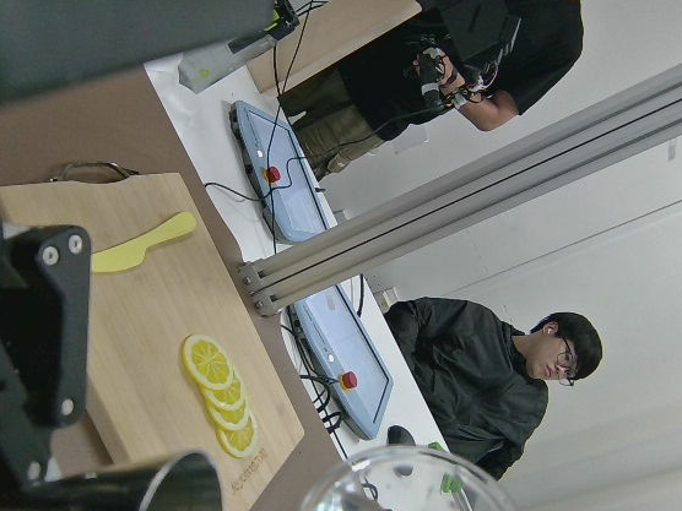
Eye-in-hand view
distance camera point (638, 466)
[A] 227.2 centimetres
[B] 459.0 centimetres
A
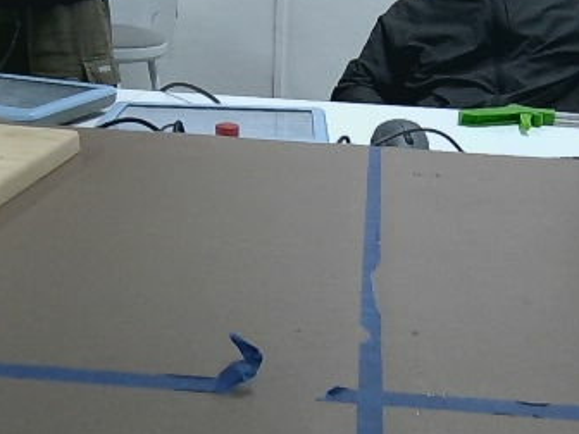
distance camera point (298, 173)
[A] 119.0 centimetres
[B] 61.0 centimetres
B
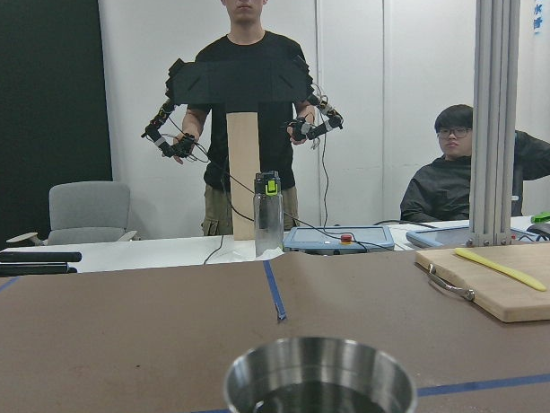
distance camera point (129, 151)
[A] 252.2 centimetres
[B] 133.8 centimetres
A
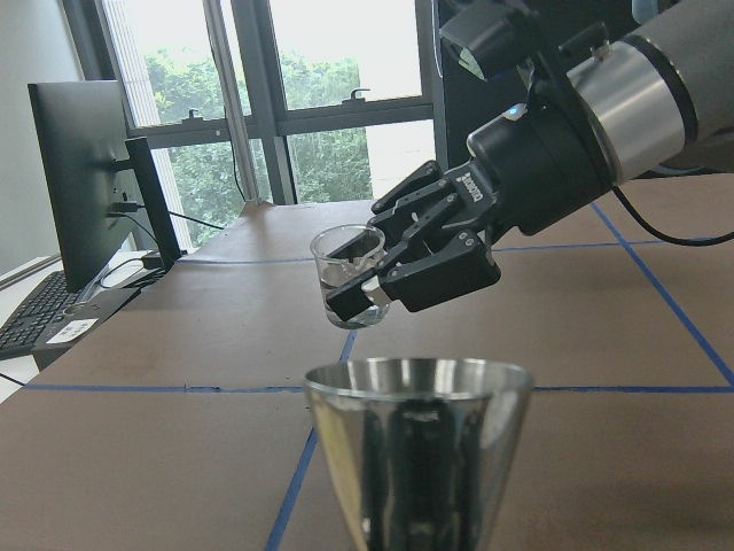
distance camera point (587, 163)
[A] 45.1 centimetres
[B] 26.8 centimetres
B
